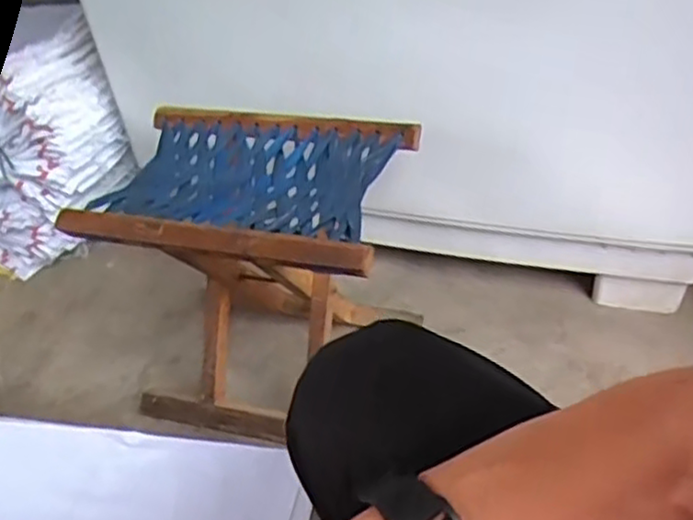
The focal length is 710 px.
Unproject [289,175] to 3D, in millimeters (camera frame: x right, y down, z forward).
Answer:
(-59, -88, 737)

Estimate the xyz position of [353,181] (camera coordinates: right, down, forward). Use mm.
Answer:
(7, -75, 681)

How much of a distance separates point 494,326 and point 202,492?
49.7 cm

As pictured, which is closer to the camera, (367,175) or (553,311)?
(367,175)

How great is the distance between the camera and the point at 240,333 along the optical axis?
3.108 feet

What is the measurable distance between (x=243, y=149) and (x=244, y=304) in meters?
0.24

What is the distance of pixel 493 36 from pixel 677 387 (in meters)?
0.39

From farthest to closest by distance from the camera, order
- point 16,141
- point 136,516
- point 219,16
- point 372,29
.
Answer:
point 16,141 > point 219,16 > point 372,29 > point 136,516

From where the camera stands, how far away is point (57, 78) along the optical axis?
1.00 meters

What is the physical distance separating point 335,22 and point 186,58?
0.919 ft

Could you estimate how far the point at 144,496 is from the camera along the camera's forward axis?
473 millimetres

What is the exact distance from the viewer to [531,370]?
2.741 feet

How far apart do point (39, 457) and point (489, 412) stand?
1.092 feet

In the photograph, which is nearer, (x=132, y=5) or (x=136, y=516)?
(x=136, y=516)

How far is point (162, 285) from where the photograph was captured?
105.3cm

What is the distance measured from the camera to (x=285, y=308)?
0.92 m

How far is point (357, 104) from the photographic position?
2.692 ft

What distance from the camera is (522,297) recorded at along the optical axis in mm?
901

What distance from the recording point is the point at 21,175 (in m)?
1.01

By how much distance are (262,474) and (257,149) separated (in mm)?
405

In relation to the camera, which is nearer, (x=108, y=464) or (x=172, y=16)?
(x=108, y=464)

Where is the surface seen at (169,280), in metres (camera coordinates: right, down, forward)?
(-0.264, 0.031, 1.059)

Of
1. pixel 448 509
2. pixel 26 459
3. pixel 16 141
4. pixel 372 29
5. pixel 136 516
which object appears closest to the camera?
pixel 448 509
